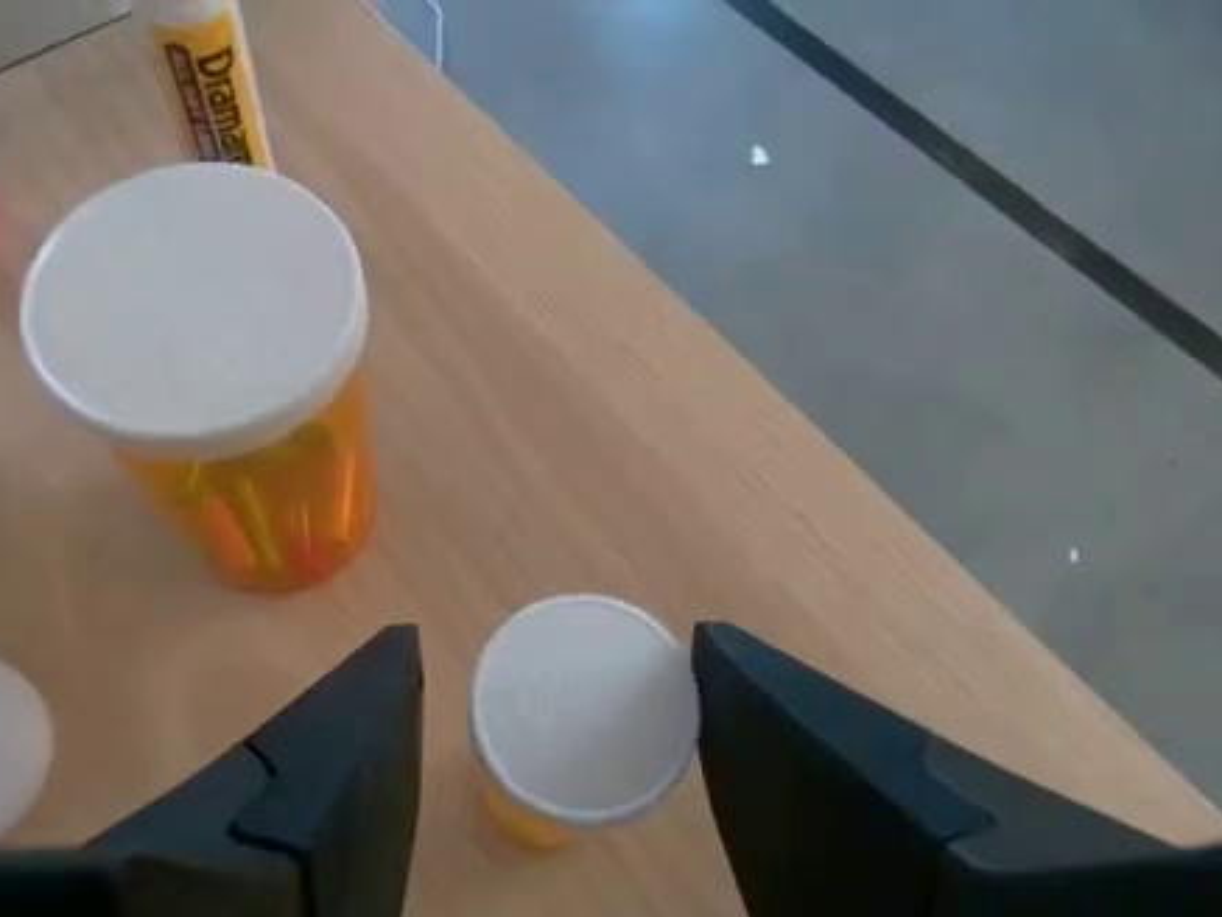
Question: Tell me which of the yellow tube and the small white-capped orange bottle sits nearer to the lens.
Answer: The small white-capped orange bottle

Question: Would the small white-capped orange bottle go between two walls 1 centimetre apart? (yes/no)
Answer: No

